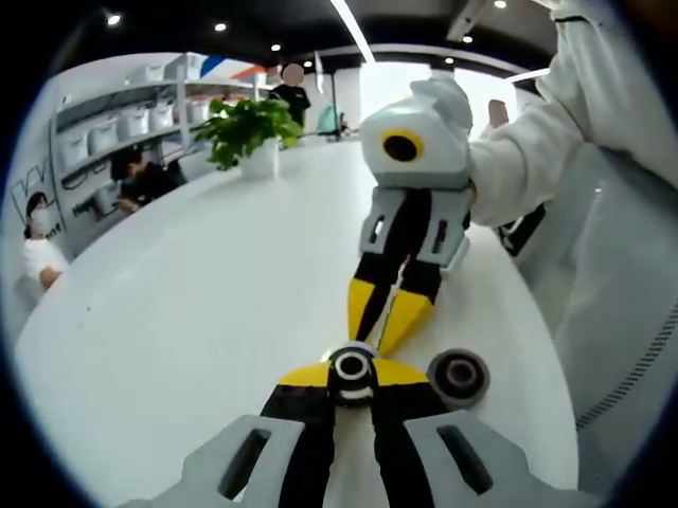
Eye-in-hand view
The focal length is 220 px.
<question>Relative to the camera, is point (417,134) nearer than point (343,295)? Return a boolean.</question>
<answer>true</answer>
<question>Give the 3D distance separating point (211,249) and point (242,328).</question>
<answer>about 0.179 m</answer>
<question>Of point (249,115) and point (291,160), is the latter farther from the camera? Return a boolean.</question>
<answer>true</answer>
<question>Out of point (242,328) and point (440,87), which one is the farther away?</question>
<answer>point (242,328)</answer>
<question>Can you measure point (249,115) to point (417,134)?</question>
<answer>about 0.619 m</answer>
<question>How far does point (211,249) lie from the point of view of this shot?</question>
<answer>about 0.289 m</answer>
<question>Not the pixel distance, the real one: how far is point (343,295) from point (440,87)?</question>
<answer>about 0.184 m</answer>
